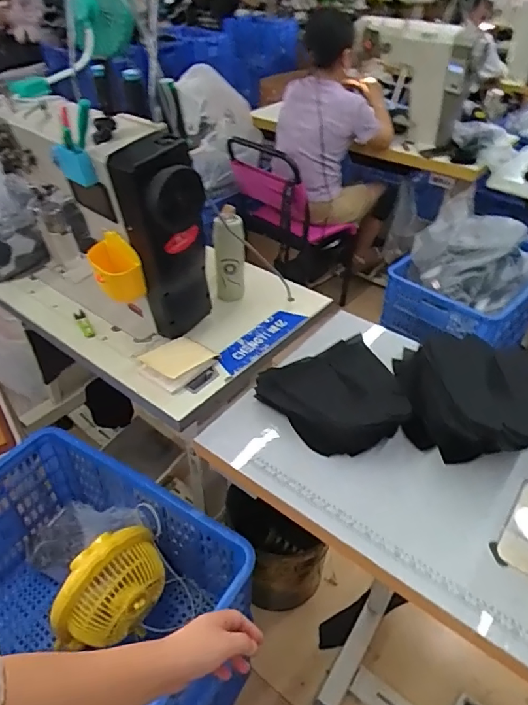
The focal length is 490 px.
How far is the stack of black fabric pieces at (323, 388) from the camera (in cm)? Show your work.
Edge pixels: (290, 424), (390, 370)
True size ≈ 22.1 cm
Size in the image = √((390 − 290)² + (424 − 370)²) = 114 px
Depth = focal length × true size / size in the image = 490 × 22.1 / 114 = 95.0 cm
